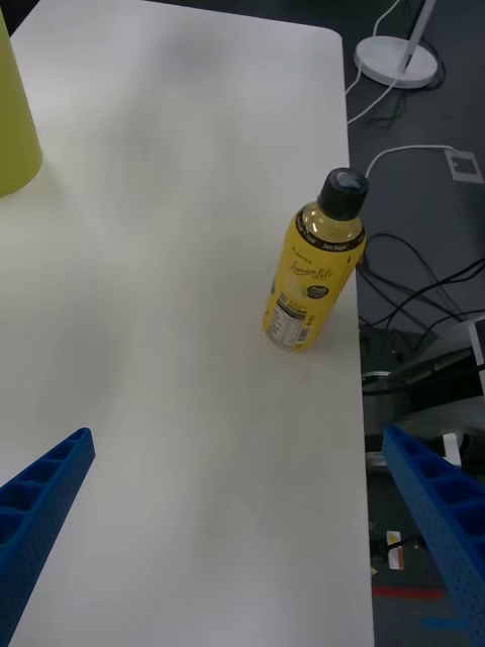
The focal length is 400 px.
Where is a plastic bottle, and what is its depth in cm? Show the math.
Location: (311, 265)
Edges: (284, 241), (351, 275)
Size in pixels = sqrt((351 - 284)^2 + (275 - 241)^2) = 75 px
Real size: about 6.1 cm
Distance from the camera = focal length * real size / size in pixels = 400 * 6.1 / 75 = 32.5 cm
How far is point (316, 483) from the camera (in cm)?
36.8
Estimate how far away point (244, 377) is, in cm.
41.4
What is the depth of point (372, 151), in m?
1.822
